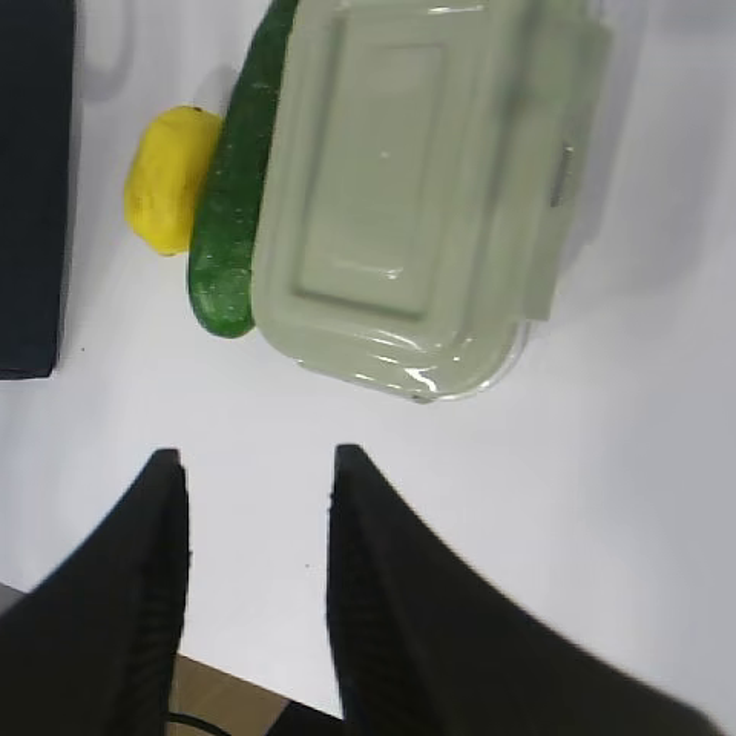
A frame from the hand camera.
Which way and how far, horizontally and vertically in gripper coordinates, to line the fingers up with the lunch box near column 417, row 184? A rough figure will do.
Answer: 5 centimetres right; 2 centimetres up
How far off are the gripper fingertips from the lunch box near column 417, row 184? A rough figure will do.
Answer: 14 centimetres
